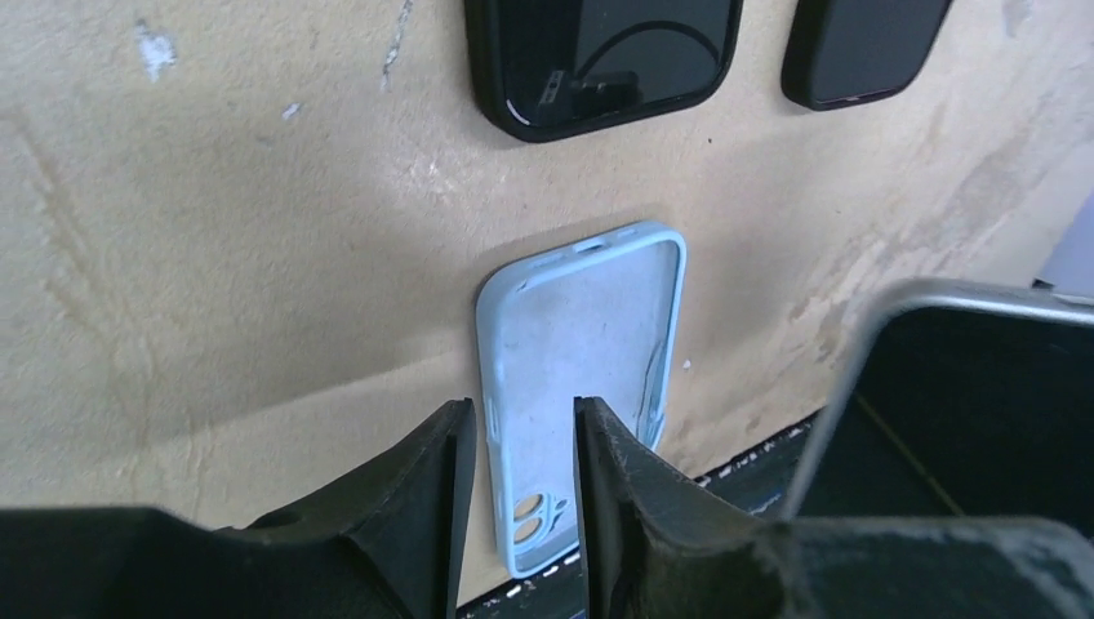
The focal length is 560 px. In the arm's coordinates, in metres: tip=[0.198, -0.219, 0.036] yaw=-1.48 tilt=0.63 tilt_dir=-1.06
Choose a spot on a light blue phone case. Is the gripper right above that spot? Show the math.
Light blue phone case: pixel (579, 306)
Spot straight below the gripper: (475, 351)
Gap right in the picture: about 0.038 m
Gap up in the picture: about 0.004 m
Picture right, in the arm's axes = (cos(yaw), sin(yaw)) = (cos(-1.48), sin(-1.48)) = (0.091, -0.996)
Picture up, in the arm's axes = (-sin(yaw), cos(yaw)) = (0.996, 0.091)
Move = gap right * picture right + gap up * picture up = 0.038 * (0.091, -0.996) + 0.004 * (0.996, 0.091) = (0.007, -0.037) m
Goal = tip + move = (0.198, -0.219) + (0.007, -0.037) = (0.205, -0.256) m
Distance to move = sqrt(0.007^2 + (-0.037)^2) = 0.038 m
Lined up (within 0.02 m)? 0.038 >= 0.02, so no
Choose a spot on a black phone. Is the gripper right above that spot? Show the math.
Black phone: pixel (586, 65)
Spot straight below the gripper: (475, 351)
Gap right in the picture: about 0.029 m
Gap up in the picture: about 0.080 m
Picture right, in the arm's axes = (cos(yaw), sin(yaw)) = (cos(-1.48), sin(-1.48)) = (0.091, -0.996)
Picture up, in the arm's axes = (-sin(yaw), cos(yaw)) = (0.996, 0.091)
Move = gap right * picture right + gap up * picture up = 0.029 * (0.091, -0.996) + 0.080 * (0.996, 0.091) = (0.082, -0.022) m
Goal = tip + move = (0.198, -0.219) + (0.082, -0.022) = (0.280, -0.241) m
Distance to move = sqrt(0.082^2 + (-0.022)^2) = 0.085 m
Lined up (within 0.02 m)? 0.085 >= 0.02, so no
